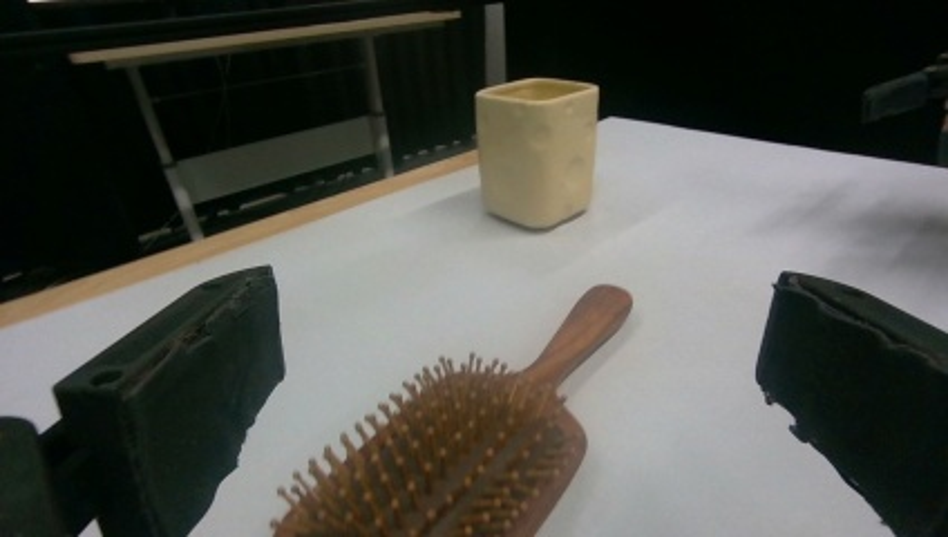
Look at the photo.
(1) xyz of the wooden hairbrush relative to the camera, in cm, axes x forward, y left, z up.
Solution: [18.5, 0.4, -7.6]
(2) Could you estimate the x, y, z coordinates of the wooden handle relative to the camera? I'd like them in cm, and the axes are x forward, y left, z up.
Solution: [28.5, -7.4, -2.9]
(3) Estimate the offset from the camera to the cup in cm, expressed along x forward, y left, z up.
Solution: [36.5, -5.0, 11.7]
